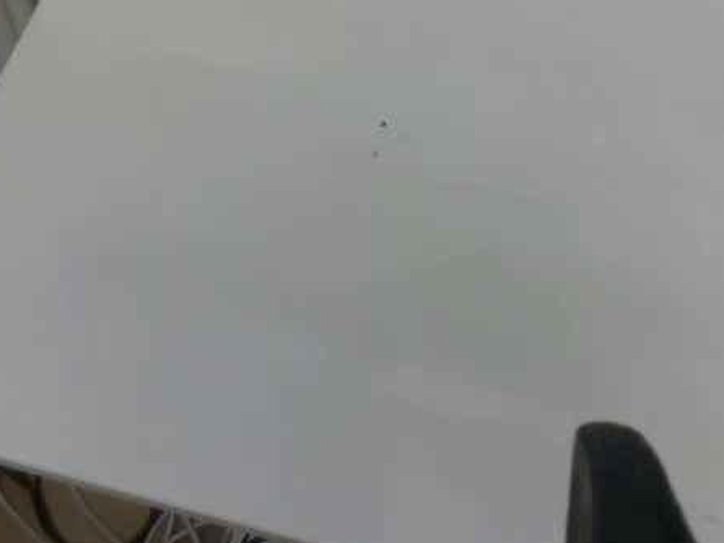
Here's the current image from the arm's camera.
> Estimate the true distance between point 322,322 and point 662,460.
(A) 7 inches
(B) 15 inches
A
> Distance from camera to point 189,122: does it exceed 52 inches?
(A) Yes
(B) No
B
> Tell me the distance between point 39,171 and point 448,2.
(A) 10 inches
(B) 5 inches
A
